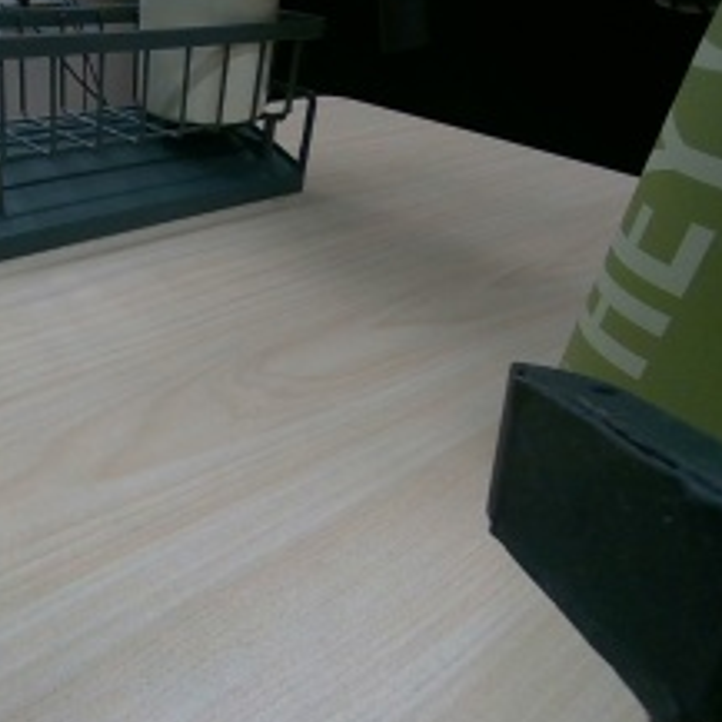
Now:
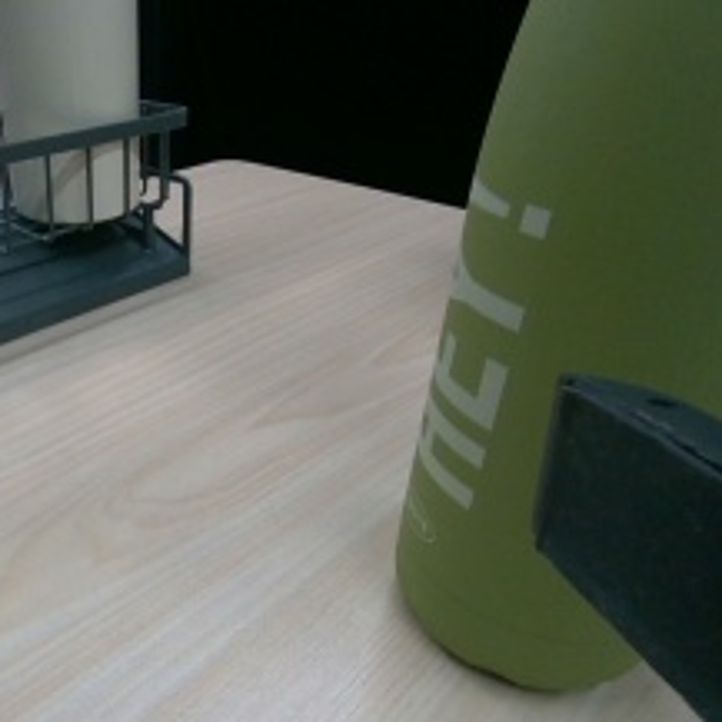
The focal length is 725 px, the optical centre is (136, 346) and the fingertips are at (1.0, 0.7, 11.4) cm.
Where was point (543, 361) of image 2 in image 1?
out of view
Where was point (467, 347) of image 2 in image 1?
[666, 215]
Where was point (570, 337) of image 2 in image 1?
out of view
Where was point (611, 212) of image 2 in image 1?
out of view
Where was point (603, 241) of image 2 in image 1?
out of view
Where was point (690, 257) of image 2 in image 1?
out of view
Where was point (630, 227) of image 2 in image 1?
out of view
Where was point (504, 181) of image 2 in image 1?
out of view
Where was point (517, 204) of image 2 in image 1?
out of view
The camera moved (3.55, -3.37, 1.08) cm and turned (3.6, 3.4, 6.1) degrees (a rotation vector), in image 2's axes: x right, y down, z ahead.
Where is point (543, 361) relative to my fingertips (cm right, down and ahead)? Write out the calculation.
In image 1: out of view, so can't triangulate
Depth ≈ 15.4 cm
Right of the camera = (x - centre x) · depth / focal length = (543 - 136) · 15.4 / 725 = 8.6 cm
Down from the camera = (y - centre y) · depth / focal length = (361 - 346) · 15.4 / 725 = 0.3 cm
From the fingertips = (right, down, depth) - fingertips = (8.6, 0.3, 15.4) - (1.0, 0.7, 11.4) = (7.6, -0.4, 4.0) cm
If I closed now, would that point be between the fingertips? no
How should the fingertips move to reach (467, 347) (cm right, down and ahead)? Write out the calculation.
In image 1: (666, 215)
Lens distortion: small
Without the rotation = (666, 215) rotated by (-3.6, -3.4, -6.1) degrees = (584, 215)
Parallax in y = 215 - 347 = -132 px
Pixels from centre = 215 - 346 = -131 px
Depth = (focal length · move down - pixels from centre · move ahead) / parallax = (725 · (-3.37) - (-131) · 1.08) / (-132) = (-2443.25 - (-141.48)) / (-132) = -2301.77 / (-132) = 17.4 cm
Right of the camera = (x - centre x) · depth / focal length = (467 - 136) · 17.4 / 725 = 7.9 cm
Down from the camera = (y - centre y) · depth / focal length = (347 - 346) · 17.4 / 725 = 0.0 cm
From the fingertips = (right, down, depth) - fingertips = (7.9, 0.0, 17.4) - (1.0, 0.7, 11.4) = (6.9, -0.7, 6.0) cm
If I closed now, would that point be between the fingertips? no
